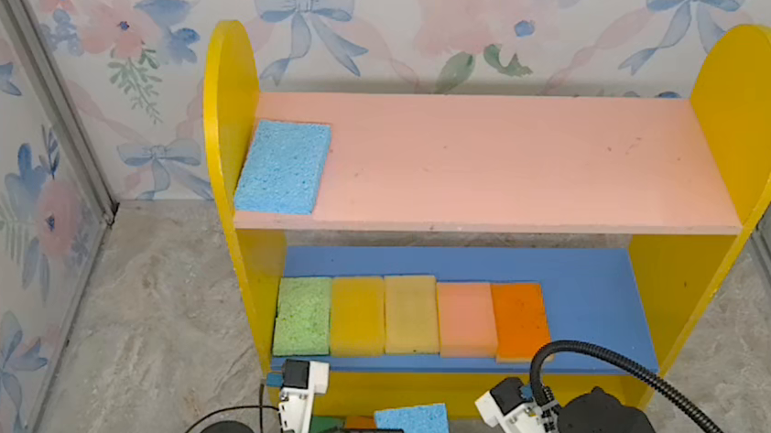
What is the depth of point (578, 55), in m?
1.05
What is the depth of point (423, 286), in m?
0.91
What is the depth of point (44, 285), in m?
1.08
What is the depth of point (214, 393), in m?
1.00
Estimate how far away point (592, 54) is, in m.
1.04
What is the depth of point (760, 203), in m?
0.63
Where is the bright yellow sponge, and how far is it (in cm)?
(358, 325), 87.3 cm
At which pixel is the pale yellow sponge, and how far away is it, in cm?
(410, 301), 89.2 cm
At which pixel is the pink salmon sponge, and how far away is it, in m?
(467, 330), 0.859 m
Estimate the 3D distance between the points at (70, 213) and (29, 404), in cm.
32.5
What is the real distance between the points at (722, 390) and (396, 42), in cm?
70.5
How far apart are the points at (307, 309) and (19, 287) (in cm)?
45.8
